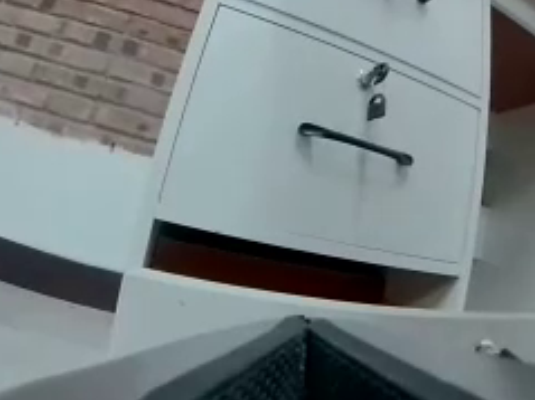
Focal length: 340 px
[INFO] distance camera to the drawer at (245, 175): 0.262m
[INFO] the drawer at (245, 175) physical width: 0.181m
